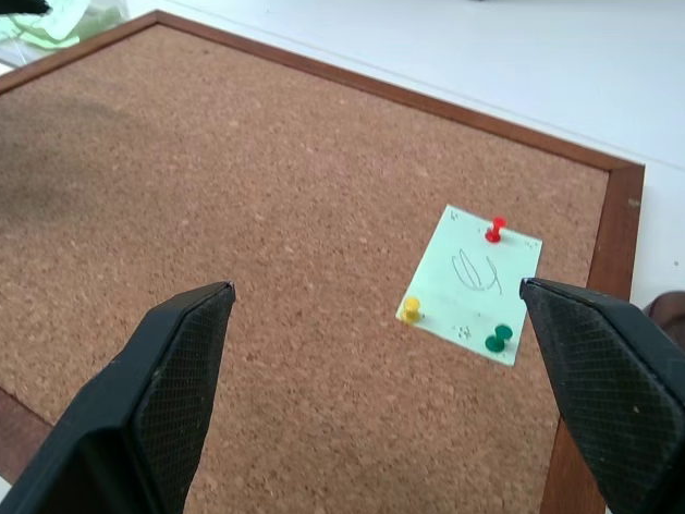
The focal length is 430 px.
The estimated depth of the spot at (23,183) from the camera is 21.9 cm.
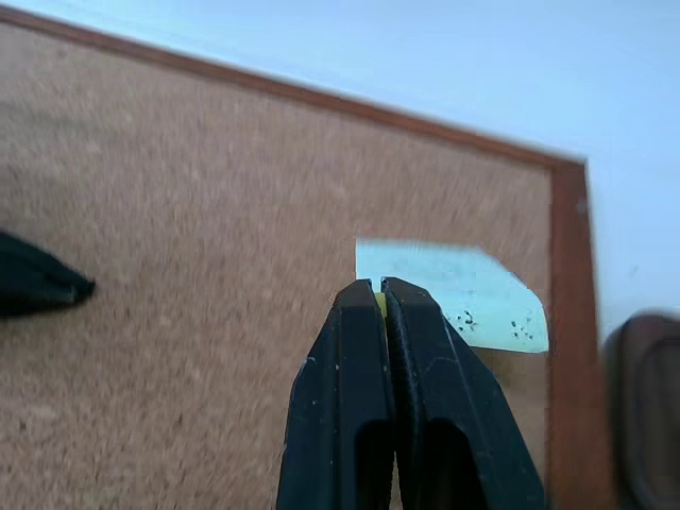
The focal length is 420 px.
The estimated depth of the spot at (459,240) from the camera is 18.1 cm.
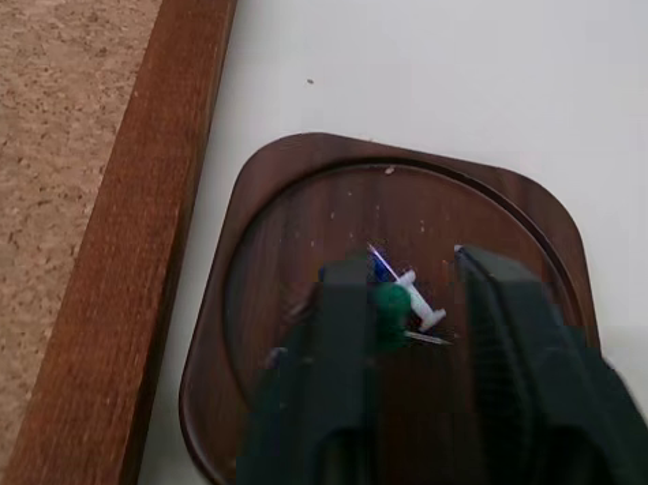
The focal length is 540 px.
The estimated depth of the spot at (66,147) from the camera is 12.5 cm.
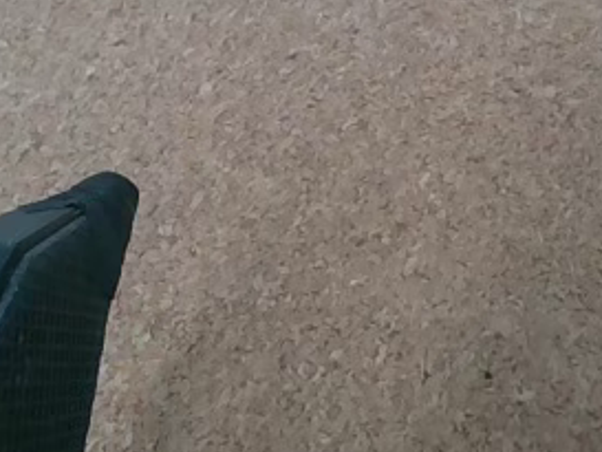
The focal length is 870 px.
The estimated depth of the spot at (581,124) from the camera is 16.7 cm.
